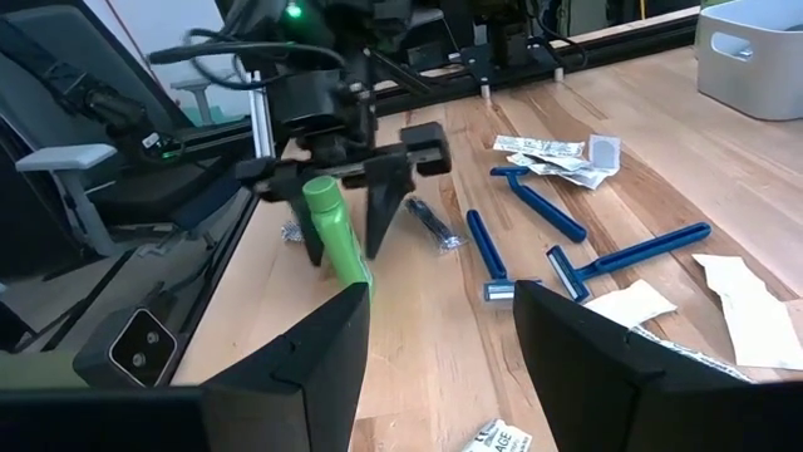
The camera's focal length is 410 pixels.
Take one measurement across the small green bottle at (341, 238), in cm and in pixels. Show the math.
Real size ≈ 2.2 cm
Opposite edges: (324, 245), (354, 234)
Apparent size = √((354 - 324)² + (245 - 234)²) = 32 px
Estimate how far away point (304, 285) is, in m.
0.339
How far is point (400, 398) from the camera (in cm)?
23.6
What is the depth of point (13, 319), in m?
1.979
